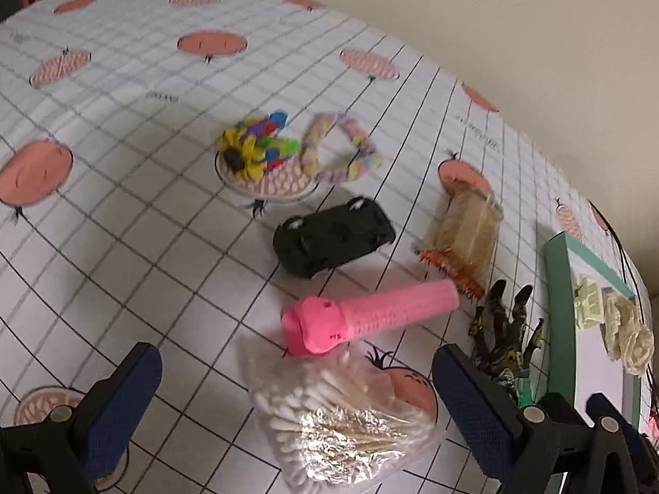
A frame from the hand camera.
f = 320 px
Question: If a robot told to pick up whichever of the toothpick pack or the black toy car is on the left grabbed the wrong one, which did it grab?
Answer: The toothpick pack.

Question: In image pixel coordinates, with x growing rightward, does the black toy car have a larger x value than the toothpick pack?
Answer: No.

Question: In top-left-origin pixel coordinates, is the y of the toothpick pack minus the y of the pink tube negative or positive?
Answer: Negative.

